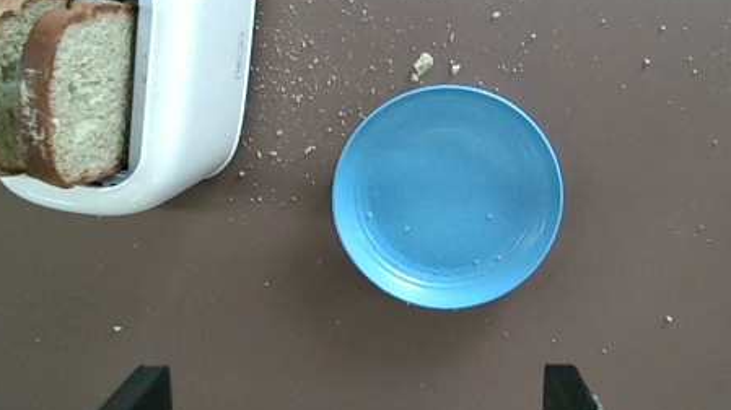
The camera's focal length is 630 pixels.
Prompt: Is the blue plate's width bigger than 8.6 centimeters? Write 1 for yes and 0 for no.
Response: 1

Prompt: hey which is further back, the bread slice seen at (77, 61) or the blue plate
Response: blue plate

Prompt: Distance between the bread slice seen at (77, 61) and the blue plate seen at (450, 186) please
(Unit: cm) Leave out the unit.
Response: 31.9

